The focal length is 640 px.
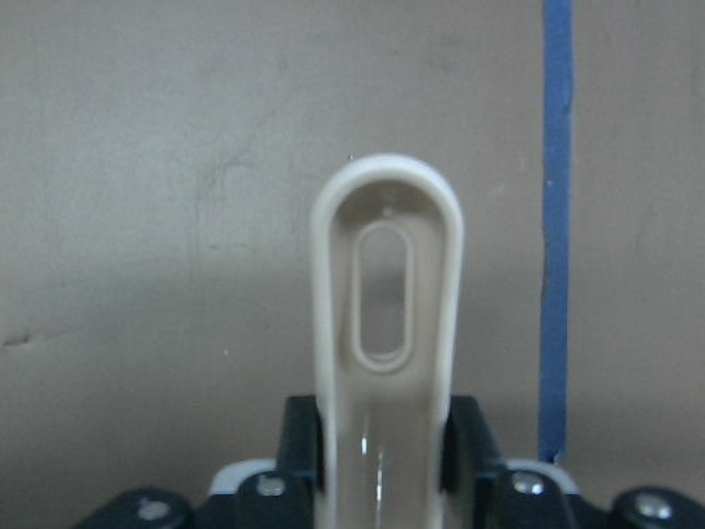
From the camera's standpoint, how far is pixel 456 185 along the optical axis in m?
0.239

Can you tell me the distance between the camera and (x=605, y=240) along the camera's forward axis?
23.7 centimetres

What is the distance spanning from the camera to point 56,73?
0.792 ft

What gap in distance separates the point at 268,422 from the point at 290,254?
0.062 m

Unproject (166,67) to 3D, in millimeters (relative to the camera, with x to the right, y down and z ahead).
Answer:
(-70, -74, 242)

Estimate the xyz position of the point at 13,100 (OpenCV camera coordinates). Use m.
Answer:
(-0.128, -0.062, 0.240)

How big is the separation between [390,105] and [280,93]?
4.1cm

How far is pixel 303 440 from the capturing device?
12.7 cm

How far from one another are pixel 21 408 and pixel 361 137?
160 millimetres

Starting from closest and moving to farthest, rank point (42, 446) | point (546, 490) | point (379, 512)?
point (546, 490) < point (379, 512) < point (42, 446)

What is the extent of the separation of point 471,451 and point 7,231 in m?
0.194

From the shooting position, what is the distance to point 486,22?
0.800 ft

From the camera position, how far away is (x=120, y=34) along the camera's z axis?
9.57 inches

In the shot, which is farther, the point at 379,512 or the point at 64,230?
the point at 64,230

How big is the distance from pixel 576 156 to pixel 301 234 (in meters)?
0.104

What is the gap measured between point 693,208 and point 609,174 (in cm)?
3.2

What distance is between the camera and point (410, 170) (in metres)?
0.133

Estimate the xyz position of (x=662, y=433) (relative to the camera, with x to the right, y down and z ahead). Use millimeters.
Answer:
(110, 60, 231)

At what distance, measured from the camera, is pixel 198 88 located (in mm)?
242

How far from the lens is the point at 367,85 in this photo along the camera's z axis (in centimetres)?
24.2

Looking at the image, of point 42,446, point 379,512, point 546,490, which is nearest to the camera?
point 546,490

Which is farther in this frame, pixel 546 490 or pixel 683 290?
pixel 683 290

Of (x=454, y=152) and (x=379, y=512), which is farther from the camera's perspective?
(x=454, y=152)
